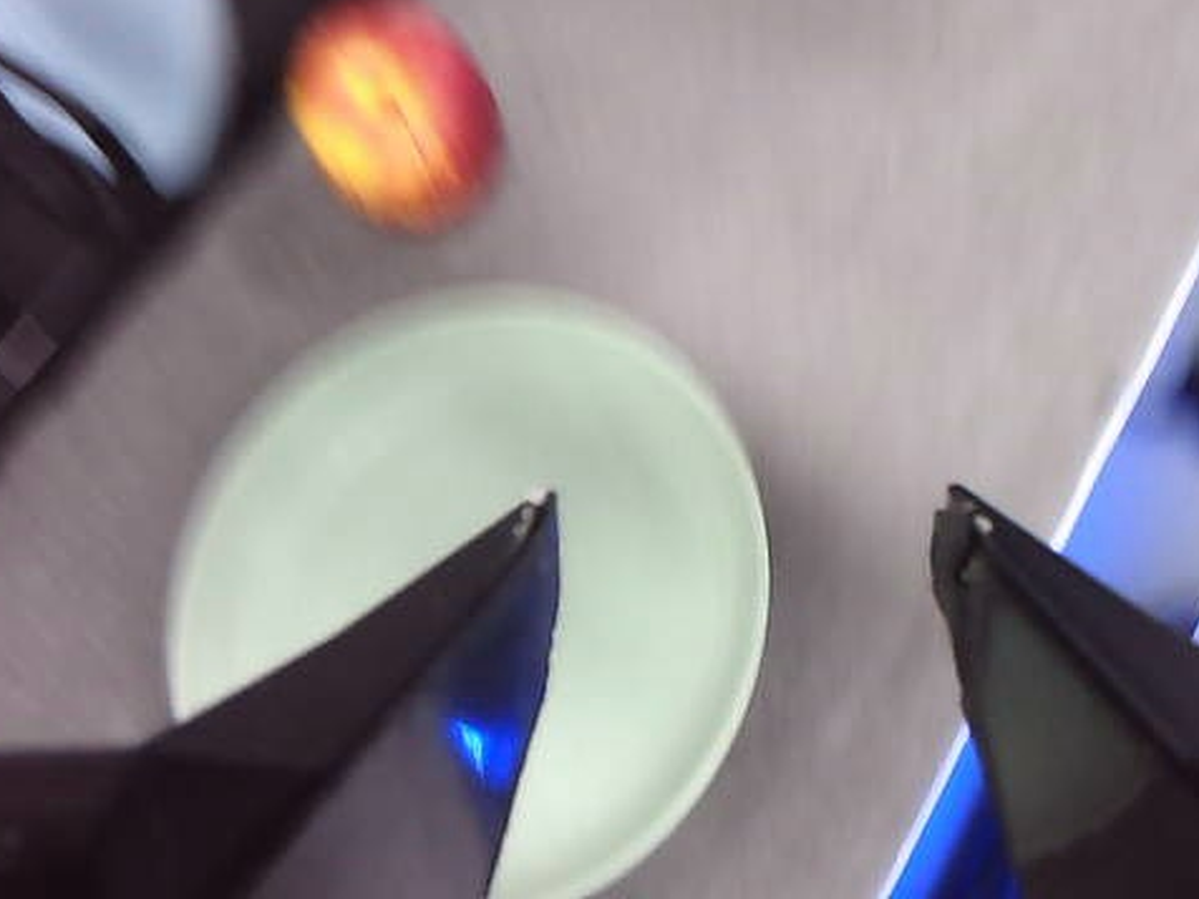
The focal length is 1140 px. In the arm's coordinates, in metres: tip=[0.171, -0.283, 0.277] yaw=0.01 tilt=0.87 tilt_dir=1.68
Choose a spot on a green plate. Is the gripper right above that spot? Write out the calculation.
Green plate: at (454, 406)
Spot straight below the gripper: (857, 784)
Error right in the image ≈ -0.144 m
Error up in the image ≈ 0.132 m
Image right, in the arm's axes = (cos(yaw), sin(yaw)) = (cos(0.01), sin(0.01)) = (1.000, 0.010)
Image up, in the arm's axes = (-sin(yaw), cos(yaw)) = (-0.010, 1.000)
Move = error right × image right + error up × image up = -0.144 × (1.000, 0.010) + 0.132 × (-0.010, 1.000) = (-0.145, 0.131) m
New position = tip + move = (0.171, -0.283) + (-0.145, 0.131) = (0.026, -0.152) m
Distance to move = √((-0.145)² + 0.131²) = 0.195 m
Lined up (within 0.02 m)? 0.195 ≥ 0.02, so no
